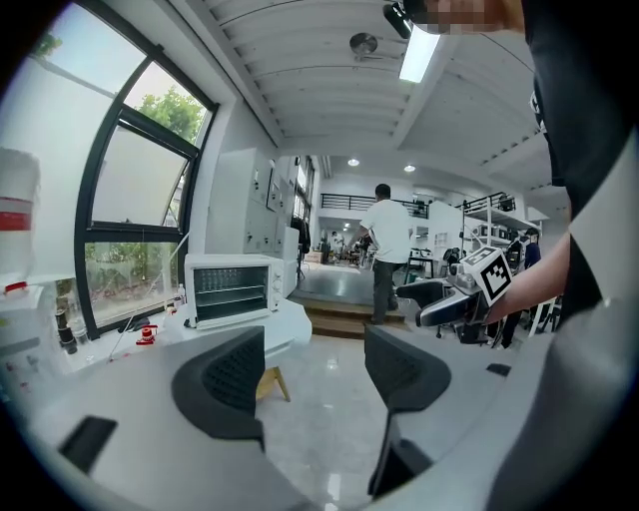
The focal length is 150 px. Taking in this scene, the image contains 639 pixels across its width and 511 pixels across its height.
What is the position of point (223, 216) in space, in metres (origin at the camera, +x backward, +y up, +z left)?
(-1.135, 0.301, 0.802)

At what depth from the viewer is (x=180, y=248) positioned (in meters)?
1.15

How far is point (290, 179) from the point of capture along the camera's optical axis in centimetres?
320.0

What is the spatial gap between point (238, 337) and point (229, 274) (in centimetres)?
62.3

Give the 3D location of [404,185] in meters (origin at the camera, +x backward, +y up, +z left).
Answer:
(-4.868, 2.460, -3.182)

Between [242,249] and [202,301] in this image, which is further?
[242,249]

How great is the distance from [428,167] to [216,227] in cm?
318.9

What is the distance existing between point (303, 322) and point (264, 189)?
4.015 feet

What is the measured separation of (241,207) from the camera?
1108 mm

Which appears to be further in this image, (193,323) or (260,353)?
(193,323)

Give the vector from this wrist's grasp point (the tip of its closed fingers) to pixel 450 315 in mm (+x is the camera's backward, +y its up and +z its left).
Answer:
(-54, -38, -179)

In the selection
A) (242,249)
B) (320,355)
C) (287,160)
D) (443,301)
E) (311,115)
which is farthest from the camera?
(287,160)

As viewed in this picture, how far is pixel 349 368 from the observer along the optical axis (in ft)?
3.87

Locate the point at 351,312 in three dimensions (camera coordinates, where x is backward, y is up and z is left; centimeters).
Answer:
(-201.0, -86.1, -47.0)

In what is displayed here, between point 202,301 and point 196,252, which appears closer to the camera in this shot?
point 202,301

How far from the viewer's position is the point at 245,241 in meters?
1.14

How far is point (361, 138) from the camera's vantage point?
2123 mm

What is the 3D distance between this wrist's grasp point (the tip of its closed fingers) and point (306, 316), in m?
0.69

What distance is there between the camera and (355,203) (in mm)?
5179

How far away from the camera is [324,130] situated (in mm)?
2103

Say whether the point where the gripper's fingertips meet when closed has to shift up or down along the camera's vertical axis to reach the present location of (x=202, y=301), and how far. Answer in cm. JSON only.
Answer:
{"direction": "down", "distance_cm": 14.9}

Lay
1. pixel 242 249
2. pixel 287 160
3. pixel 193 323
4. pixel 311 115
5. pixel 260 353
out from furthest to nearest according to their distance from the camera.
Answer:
pixel 287 160
pixel 311 115
pixel 242 249
pixel 193 323
pixel 260 353

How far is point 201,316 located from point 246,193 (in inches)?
37.69

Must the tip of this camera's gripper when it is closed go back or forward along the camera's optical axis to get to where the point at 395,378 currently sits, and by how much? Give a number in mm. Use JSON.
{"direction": "back", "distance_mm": 56}

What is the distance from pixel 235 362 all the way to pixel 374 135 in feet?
9.82

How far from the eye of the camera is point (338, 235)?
5.37 meters

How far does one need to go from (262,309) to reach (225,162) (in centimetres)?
131.5
